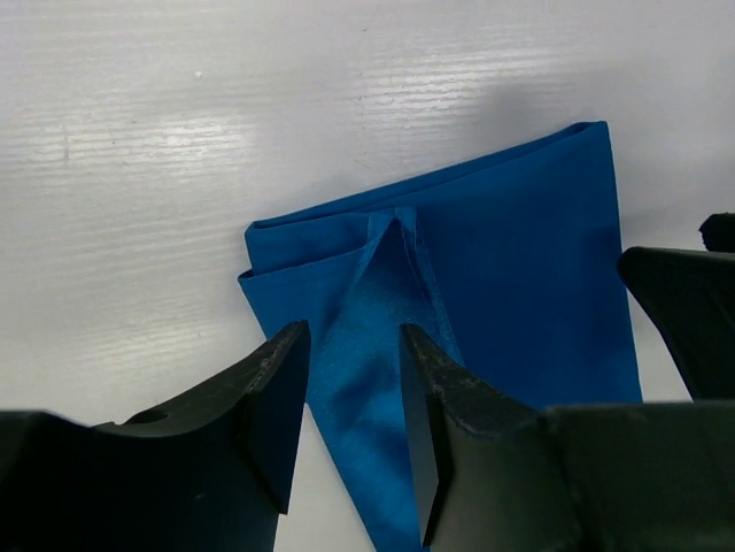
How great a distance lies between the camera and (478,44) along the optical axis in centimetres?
18.6

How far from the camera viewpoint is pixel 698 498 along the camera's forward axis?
0.098 feet

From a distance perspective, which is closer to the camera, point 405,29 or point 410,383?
point 410,383

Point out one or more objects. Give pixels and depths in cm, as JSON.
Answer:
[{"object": "case", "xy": [505, 289], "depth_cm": 21.6}]

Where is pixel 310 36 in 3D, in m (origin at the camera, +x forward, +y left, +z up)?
(0.175, 0.024, 0.097)

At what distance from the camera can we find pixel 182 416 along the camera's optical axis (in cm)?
7.4

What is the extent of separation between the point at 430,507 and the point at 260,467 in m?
0.033

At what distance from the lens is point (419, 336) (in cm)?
12.5

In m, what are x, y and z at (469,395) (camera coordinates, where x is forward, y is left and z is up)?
(0.084, -0.019, -0.021)

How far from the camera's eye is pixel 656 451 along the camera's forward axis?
32mm

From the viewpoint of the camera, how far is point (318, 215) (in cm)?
19.3

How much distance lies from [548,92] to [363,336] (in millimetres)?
136

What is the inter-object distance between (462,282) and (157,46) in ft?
0.519

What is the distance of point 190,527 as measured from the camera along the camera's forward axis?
0.061m

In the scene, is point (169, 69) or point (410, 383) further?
point (169, 69)

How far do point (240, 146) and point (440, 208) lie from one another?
8.8 centimetres

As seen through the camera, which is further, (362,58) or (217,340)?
(217,340)

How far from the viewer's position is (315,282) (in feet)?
0.623
